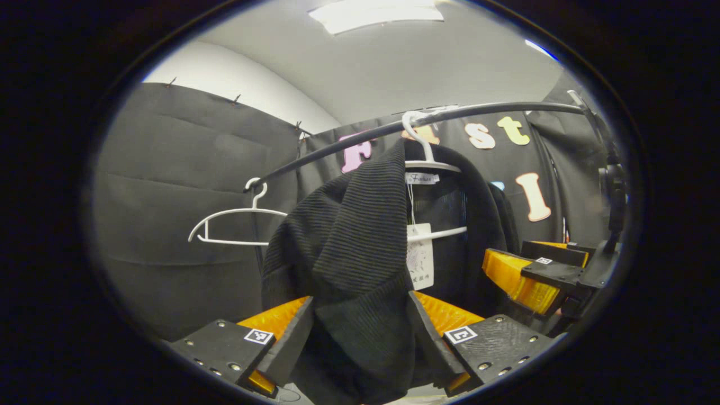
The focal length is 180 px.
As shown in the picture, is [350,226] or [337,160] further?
[337,160]

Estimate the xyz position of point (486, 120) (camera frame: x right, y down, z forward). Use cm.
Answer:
(82.0, -62.9, 82.2)

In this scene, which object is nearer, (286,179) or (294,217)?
(294,217)

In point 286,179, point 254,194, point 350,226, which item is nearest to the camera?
point 350,226

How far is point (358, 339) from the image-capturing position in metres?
0.12

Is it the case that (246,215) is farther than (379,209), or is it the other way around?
(246,215)

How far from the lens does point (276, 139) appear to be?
113.8 centimetres

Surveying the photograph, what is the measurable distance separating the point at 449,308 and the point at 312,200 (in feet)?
0.53

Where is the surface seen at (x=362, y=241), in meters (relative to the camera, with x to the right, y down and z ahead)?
(0.002, 0.033, 0.146)

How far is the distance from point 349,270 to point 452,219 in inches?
6.21

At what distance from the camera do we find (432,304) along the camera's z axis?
0.11 m

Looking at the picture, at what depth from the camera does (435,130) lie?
0.96m

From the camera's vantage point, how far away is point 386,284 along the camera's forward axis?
0.13m

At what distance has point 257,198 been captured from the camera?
1.480ft

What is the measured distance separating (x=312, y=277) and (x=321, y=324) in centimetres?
5.6

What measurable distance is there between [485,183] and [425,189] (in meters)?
0.09

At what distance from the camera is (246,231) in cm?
81.4

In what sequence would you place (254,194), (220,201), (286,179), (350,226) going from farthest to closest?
1. (286,179)
2. (220,201)
3. (254,194)
4. (350,226)

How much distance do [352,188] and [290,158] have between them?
48.39 inches

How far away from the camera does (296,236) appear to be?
0.16 metres

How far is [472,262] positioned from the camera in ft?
0.61

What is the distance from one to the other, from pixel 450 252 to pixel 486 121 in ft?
3.79

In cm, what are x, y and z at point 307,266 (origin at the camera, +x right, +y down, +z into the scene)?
(-4.7, 6.3, 15.0)
